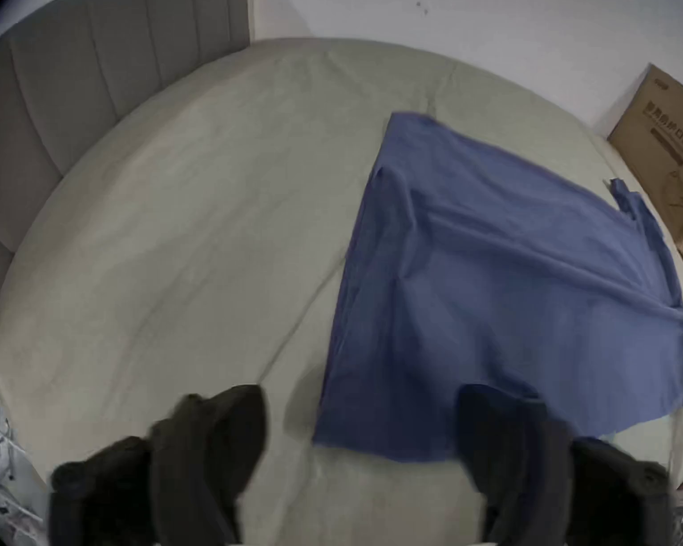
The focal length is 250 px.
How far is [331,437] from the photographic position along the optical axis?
0.363 ft

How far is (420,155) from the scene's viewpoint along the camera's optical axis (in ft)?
0.771

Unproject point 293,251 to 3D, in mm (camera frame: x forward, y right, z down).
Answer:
(167, -32, -14)

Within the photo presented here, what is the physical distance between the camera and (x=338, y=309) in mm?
148

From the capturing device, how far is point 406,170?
220mm

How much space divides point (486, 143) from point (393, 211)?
21.2 cm

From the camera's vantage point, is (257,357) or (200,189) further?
(200,189)

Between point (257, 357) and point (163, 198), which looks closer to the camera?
point (257, 357)

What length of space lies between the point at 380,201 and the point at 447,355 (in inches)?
5.00

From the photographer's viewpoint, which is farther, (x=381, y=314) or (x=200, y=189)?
(x=200, y=189)

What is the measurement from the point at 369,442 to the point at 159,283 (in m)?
0.169

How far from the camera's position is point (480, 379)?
0.128 meters

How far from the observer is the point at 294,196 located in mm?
194

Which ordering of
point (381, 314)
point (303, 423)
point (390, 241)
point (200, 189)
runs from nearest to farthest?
point (303, 423)
point (381, 314)
point (390, 241)
point (200, 189)

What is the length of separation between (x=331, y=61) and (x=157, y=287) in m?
0.548

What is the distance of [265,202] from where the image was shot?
19.0 centimetres

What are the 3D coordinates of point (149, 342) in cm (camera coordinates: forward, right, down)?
(12.9, -12.4, 4.3)

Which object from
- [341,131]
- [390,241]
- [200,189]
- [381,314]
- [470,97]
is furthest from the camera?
[470,97]

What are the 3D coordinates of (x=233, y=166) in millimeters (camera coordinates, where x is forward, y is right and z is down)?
(215, -104, -101)

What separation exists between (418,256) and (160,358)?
0.597 feet

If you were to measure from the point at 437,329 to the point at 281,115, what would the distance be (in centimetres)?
29.3

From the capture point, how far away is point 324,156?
224 millimetres

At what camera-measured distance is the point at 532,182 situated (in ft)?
0.785
